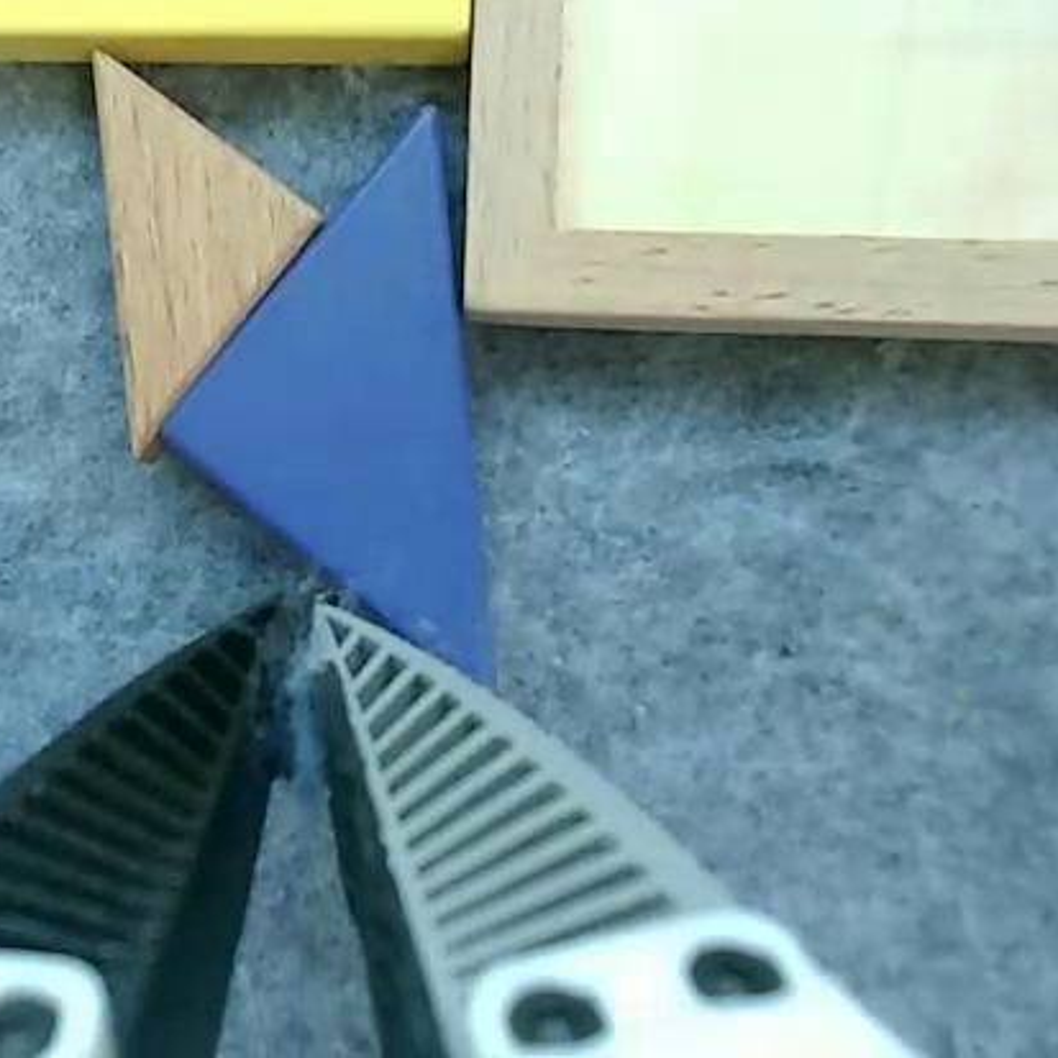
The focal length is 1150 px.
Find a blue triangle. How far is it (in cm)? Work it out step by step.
Location: (326, 418)
Edges: (168, 421), (467, 393)
Apparent size = sqrt((467 - 168)^2 + (421 - 393)^2) = 300 px
Actual size ≈ 3.3 cm
Depth = focal length * actual size / apparent size = 1150 * 3.3 / 300 = 12.7 cm
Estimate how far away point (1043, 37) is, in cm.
12.8
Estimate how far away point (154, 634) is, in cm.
13.5
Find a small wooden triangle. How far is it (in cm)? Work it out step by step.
Location: (206, 226)
Edges: (114, 257), (308, 237)
Apparent size = sqrt((308 - 114)^2 + (257 - 237)^2) = 195 px
Actual size ≈ 2.2 cm
Depth = focal length * actual size / apparent size = 1150 * 2.2 / 195 = 13.0 cm
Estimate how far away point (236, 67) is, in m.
0.14
